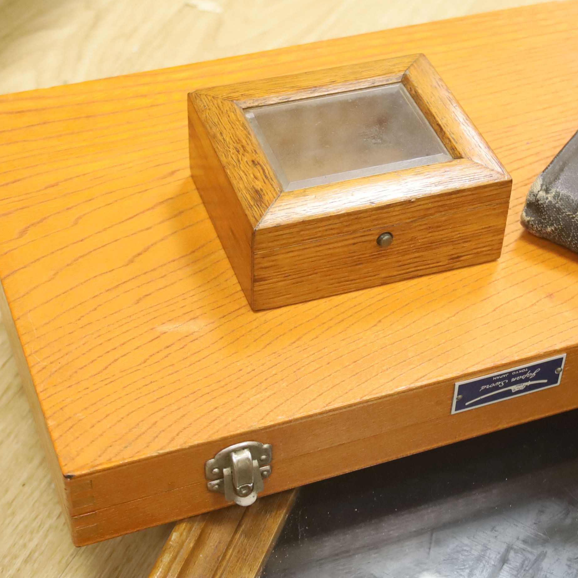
Q: Tell me how wide the small oak box located at x=345, y=180 is. Report lengths in inches.
A: 4.0 in
Q: Can I get the width of the metal latch clasp located at x=240, y=471 in inches?
A: 1.2 in
Q: Which is larger in absolute terms, the blue enamel label located at x=507, y=383 or the beveled glass panel located at x=345, y=135?
A: the beveled glass panel
